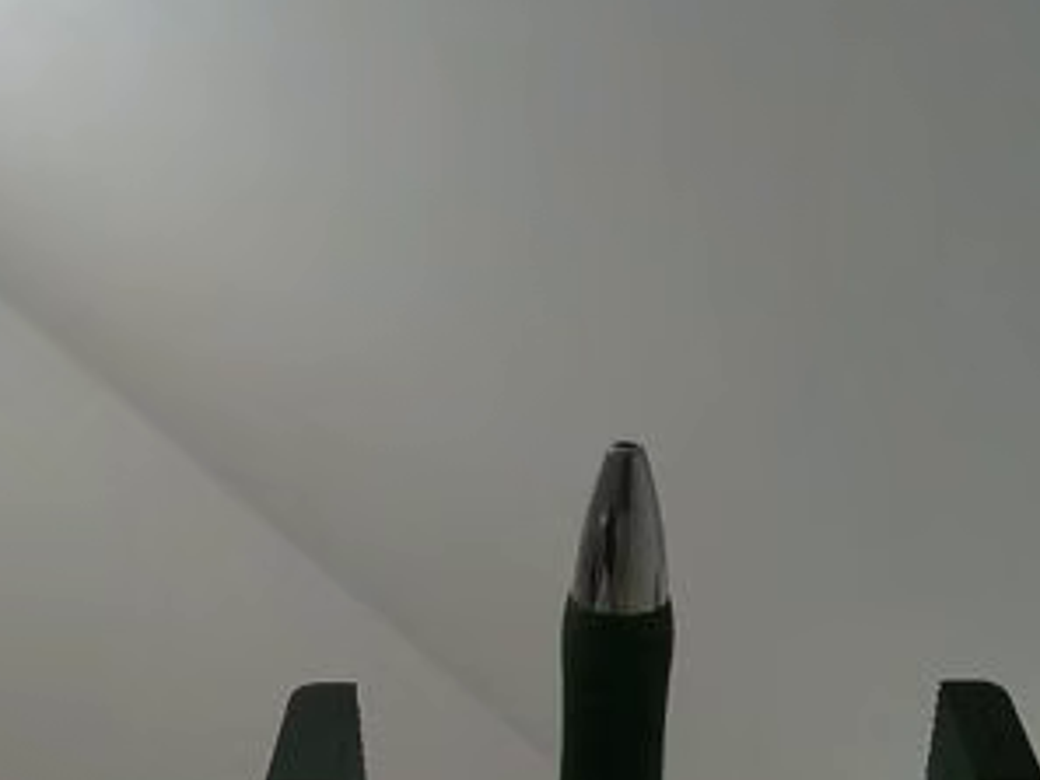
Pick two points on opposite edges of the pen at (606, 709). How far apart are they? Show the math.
Real size ≈ 1.1 cm
Edges: (562, 708), (667, 711)
Size in pixels = √((667 - 562)² + (711 - 708)²) = 105 px
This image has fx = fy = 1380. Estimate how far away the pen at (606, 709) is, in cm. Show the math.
Depth = focal length × real size / size in pixels = 1380 × 1.1 / 105 = 14.5 cm
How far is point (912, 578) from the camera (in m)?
0.558
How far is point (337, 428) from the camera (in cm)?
77.7
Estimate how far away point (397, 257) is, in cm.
62.3
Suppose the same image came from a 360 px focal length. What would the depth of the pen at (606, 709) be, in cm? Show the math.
Depth = focal length × real size / size in pixels = 360 × 1.1 / 105 = 3.8 cm
